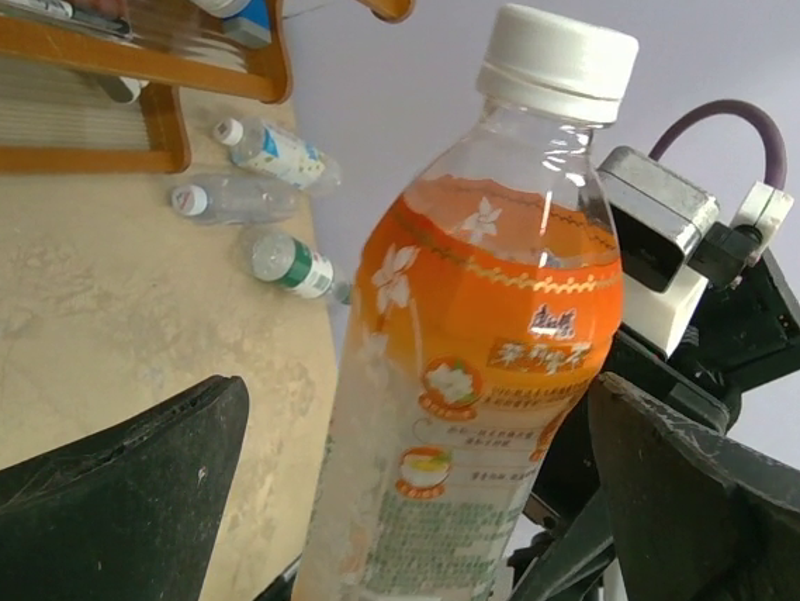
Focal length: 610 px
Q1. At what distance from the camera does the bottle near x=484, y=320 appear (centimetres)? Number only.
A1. 11.4

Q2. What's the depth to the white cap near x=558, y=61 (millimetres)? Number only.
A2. 113

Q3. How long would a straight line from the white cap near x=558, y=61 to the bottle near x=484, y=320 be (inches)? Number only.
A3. 2.0

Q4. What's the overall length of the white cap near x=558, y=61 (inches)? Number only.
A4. 1.1

